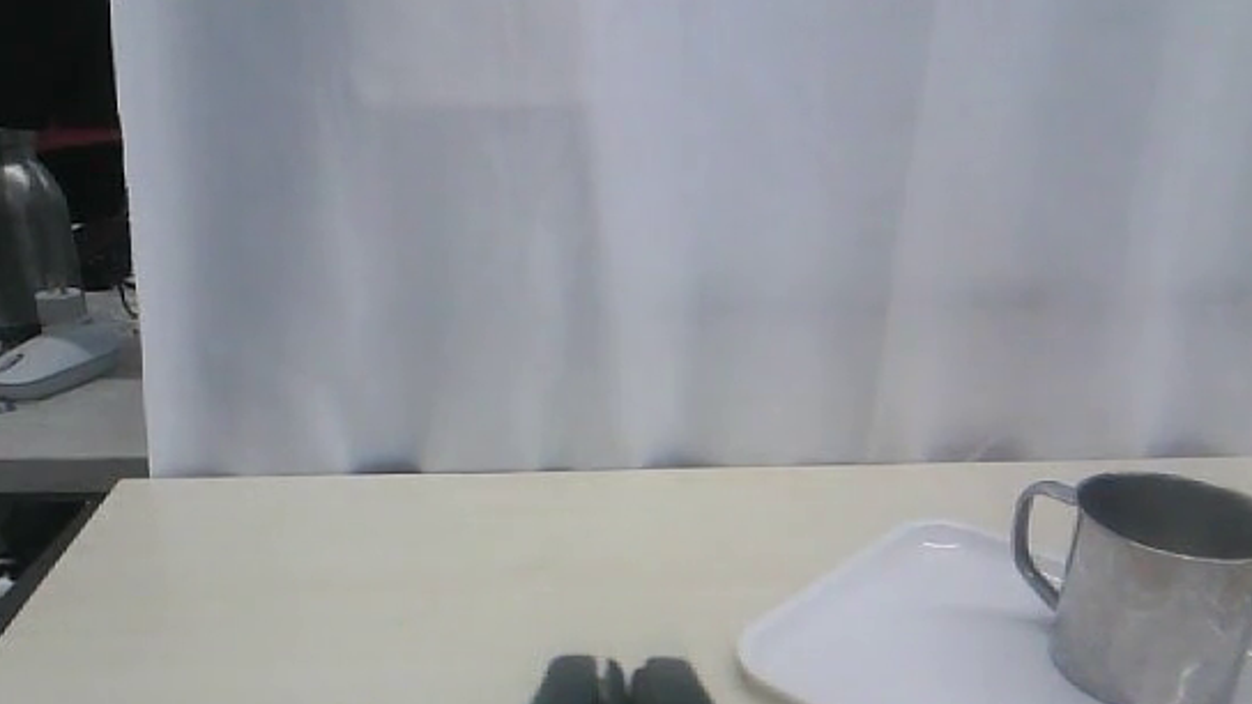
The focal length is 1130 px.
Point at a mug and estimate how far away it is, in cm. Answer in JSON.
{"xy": [1156, 603], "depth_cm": 46.4}
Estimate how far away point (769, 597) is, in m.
0.585
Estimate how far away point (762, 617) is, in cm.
55.1
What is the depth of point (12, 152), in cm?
97.4
